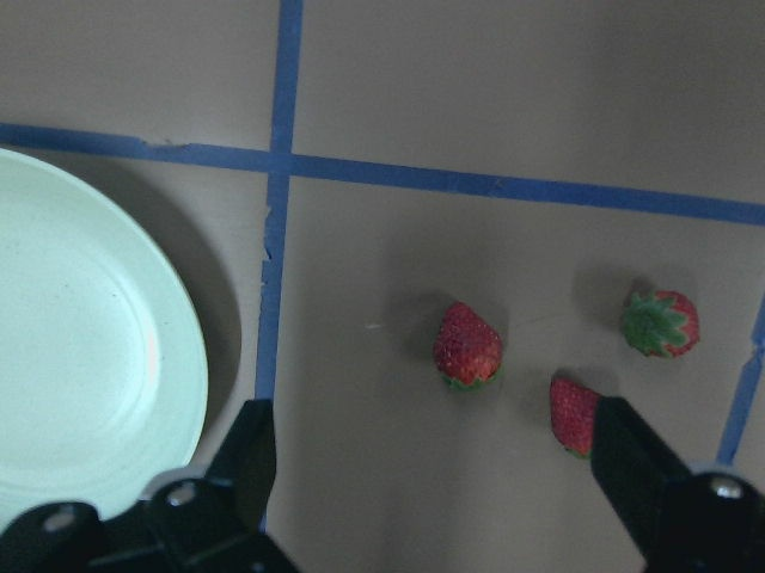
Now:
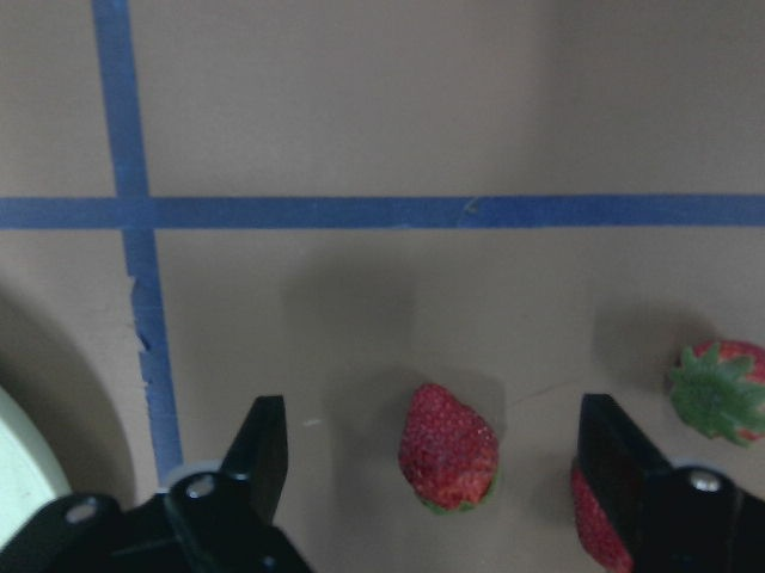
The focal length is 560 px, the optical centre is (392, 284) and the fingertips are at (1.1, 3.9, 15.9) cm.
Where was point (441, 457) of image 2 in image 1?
[464, 343]
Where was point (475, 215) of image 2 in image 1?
[501, 189]
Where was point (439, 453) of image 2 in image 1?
[463, 341]
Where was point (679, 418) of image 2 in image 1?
[627, 342]
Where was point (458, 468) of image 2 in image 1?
[475, 352]
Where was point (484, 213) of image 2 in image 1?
[507, 188]
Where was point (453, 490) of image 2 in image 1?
[471, 367]
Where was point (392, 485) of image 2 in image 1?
[425, 372]
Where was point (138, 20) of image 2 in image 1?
[305, 42]
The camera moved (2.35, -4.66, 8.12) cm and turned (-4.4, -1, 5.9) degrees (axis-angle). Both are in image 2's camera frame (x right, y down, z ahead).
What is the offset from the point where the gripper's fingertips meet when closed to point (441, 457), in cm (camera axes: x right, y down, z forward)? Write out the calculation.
Match in image 1: (464, 343)
Lens distortion: small
Without the rotation = (464, 343) rotated by (4.4, 1, -5.9) degrees = (477, 292)
Shift in y = 292 - 457 = -165 px
Pixels from centre = 292 - 284 = 8 px
Depth = (focal length · move down - pixels from centre · move ahead) / shift = (560 · (-4.66) - 8 · 8.12) / (-165) = (-2609.6 - 64.96) / (-165) = -2674.56 / (-165) = 16.2 cm
Right of the camera = (x - centre x) · depth / focal length = (441 - 392) · 16.2 / 560 = 1.4 cm
Down from the camera = (y - centre y) · depth / focal length = (457 - 284) · 16.2 / 560 = 5.0 cm
From the fingertips = (right, down, depth) - fingertips = (1.4, 5.0, 16.2) - (1.1, 3.9, 15.9) = (0.3, 1.1, 0.3) cm
Would closing now pinch that exact spot? maybe
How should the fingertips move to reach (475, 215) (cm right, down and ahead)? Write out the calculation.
Match in image 1: (501, 189)
Lens distortion: small
Without the rotation = (501, 189) rotated by (4.4, 1, -5.9) degrees = (500, 132)
Shift in y = 132 - 215 = -83 px
Pixels from centre = 132 - 284 = -152 px
Depth = (focal length · move down - pixels from centre · move ahead) / shift = (560 · (-4.66) - (-152) · 8.12) / (-83) = (-2609.6 - (-1234.24)) / (-83) = -1375.36 / (-83) = 16.6 cm
Right of the camera = (x - centre x) · depth / focal length = (475 - 392) · 16.6 / 560 = 2.5 cm
Down from the camera = (y - centre y) · depth / focal length = (215 - 284) · 16.6 / 560 = -2.0 cm
From the fingertips = (right, down, depth) - fingertips = (2.5, -2.0, 16.6) - (1.1, 3.9, 15.9) = (1.4, -5.9, 0.7) cm
Would closing now pinch that exact spot? no
